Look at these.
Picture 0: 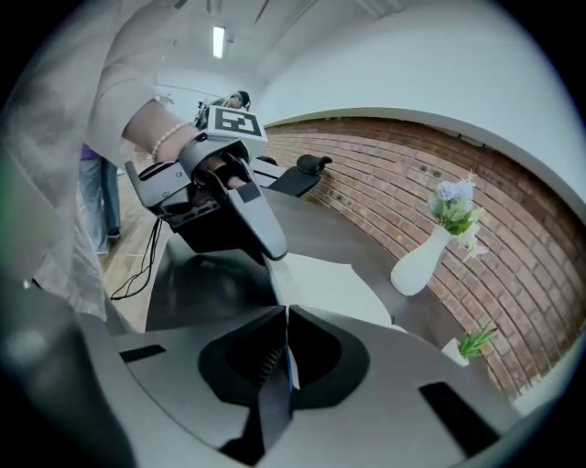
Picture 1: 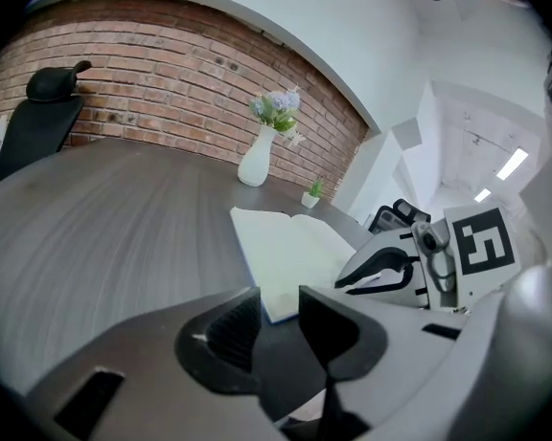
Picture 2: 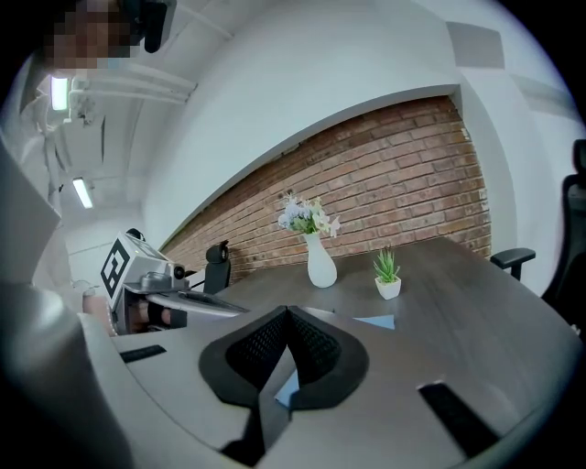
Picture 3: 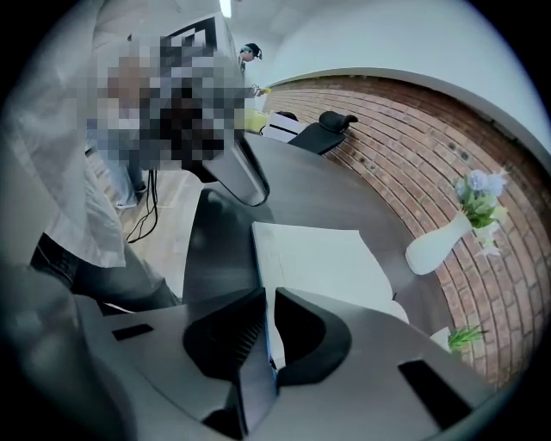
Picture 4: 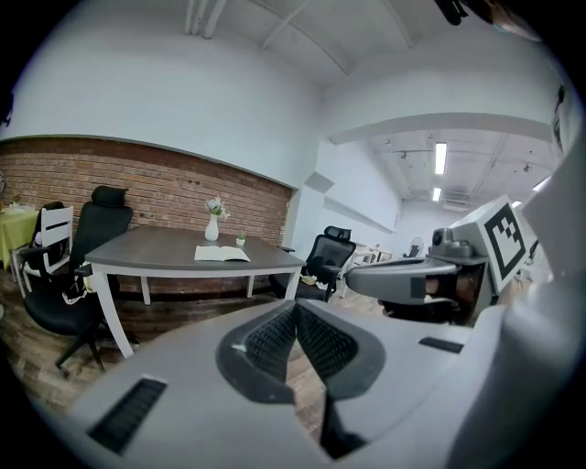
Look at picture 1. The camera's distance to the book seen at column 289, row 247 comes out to 0.249 meters.
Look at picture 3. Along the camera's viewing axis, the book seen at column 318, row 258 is 0.174 meters out.
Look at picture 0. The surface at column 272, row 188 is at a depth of 1.078 meters.
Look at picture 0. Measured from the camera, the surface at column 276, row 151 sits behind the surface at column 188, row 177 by 1.761 meters.
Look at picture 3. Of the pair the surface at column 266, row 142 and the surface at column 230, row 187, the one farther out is the surface at column 266, row 142.
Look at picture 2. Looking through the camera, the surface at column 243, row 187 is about 0.995 meters away.
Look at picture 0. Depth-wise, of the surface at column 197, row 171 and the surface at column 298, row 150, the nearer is the surface at column 197, row 171.
